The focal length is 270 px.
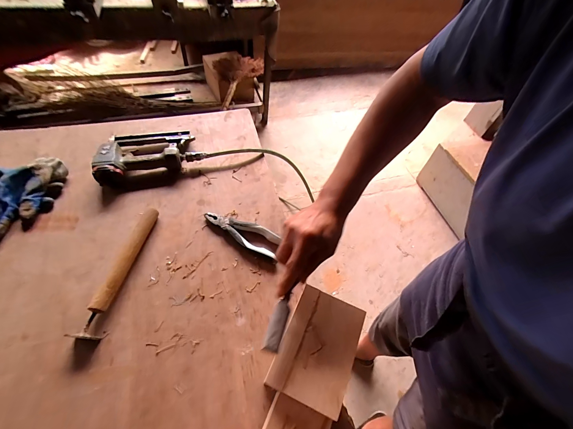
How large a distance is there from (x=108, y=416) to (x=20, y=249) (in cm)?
39.7

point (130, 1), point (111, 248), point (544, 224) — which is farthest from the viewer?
point (130, 1)

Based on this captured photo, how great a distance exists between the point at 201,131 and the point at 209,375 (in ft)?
2.172

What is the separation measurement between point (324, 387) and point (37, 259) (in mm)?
610

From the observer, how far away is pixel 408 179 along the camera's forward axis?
195.0 centimetres

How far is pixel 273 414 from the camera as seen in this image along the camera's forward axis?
14.38 inches

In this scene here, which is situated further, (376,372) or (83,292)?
(376,372)

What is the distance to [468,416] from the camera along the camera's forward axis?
41.1 cm

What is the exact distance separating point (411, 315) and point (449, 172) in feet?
4.430

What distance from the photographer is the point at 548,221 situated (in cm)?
20.3

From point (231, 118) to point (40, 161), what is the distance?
50.3 centimetres

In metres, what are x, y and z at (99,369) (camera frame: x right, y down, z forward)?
(-0.314, 0.260, 0.446)

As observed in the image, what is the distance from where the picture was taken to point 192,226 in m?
0.618

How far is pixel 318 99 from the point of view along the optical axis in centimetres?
264.3

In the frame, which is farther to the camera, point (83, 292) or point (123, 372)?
point (83, 292)

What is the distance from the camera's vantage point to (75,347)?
1.521 feet

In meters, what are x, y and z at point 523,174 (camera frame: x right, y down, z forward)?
(0.200, -0.034, 0.225)

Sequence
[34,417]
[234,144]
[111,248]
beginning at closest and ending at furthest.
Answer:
[34,417]
[111,248]
[234,144]

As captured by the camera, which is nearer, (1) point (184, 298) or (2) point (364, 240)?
(1) point (184, 298)

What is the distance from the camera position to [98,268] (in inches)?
21.37

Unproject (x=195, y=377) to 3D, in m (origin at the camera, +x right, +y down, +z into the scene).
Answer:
(-0.152, 0.274, 0.448)

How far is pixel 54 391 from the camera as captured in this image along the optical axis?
426 millimetres

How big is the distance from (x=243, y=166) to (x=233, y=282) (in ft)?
1.087
